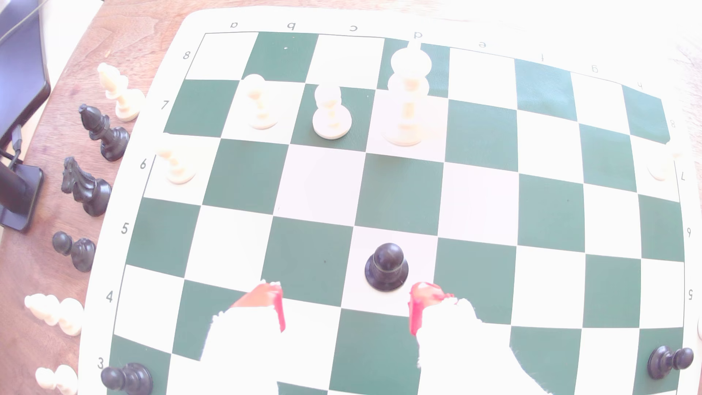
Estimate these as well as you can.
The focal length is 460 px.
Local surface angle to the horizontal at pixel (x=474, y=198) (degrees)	1
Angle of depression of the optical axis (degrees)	68
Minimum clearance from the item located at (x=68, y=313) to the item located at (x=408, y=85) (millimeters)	182
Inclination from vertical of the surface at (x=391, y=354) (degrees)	90
